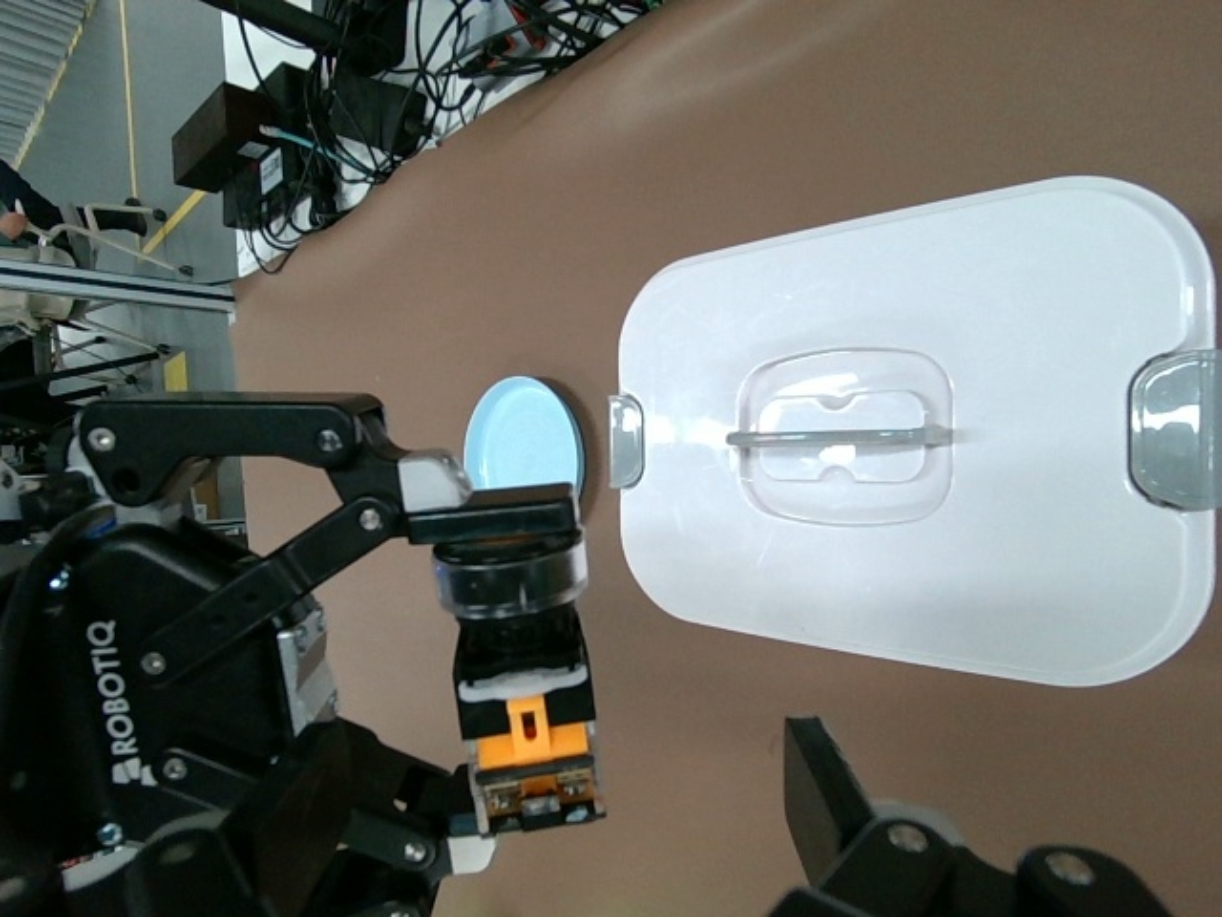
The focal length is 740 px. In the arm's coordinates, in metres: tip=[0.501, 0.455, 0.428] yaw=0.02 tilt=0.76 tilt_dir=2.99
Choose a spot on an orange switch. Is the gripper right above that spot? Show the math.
Orange switch: pixel (520, 660)
Spot straight below the gripper: (567, 730)
Gap right in the picture ≈ -0.006 m
Gap up in the picture ≈ 0.016 m
Picture right, in the arm's axes = (cos(yaw), sin(yaw)) = (cos(0.02), sin(0.02)) = (1.000, 0.020)
Picture up, in the arm's axes = (-sin(yaw), cos(yaw)) = (-0.020, 1.000)
Move = gap right × picture right + gap up × picture up = -0.006 × (1.000, 0.020) + 0.016 × (-0.020, 1.000) = (-0.006, 0.016) m
Goal = tip + move = (0.501, 0.455) + (-0.006, 0.016) = (0.495, 0.471) m
Distance to move = √((-0.006)² + 0.016²) = 0.017 m
Lined up (within 0.02 m)? 0.017 < 0.02, so yes
